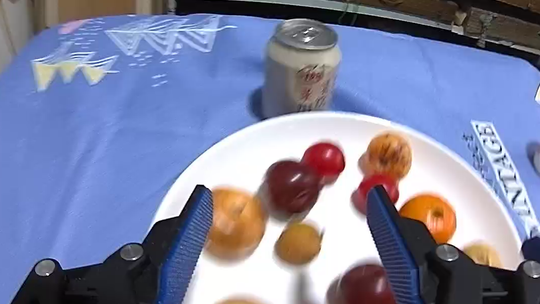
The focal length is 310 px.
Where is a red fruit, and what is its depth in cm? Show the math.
Location: (322, 156)
Endpoints: (311, 145), (339, 174)
Span in the image = √((339 - 311)² + (174 - 145)²) = 40 px
Real span ≈ 3.0 cm
Distance = focal length · real span / span in the image = 310 · 3.0 / 40 = 23.2 cm
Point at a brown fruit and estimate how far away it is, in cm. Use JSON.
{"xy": [238, 220], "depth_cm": 17.1}
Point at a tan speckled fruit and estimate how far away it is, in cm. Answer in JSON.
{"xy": [297, 245], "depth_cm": 17.6}
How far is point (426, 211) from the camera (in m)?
0.18
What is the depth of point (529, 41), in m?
1.10
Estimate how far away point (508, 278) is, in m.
0.06
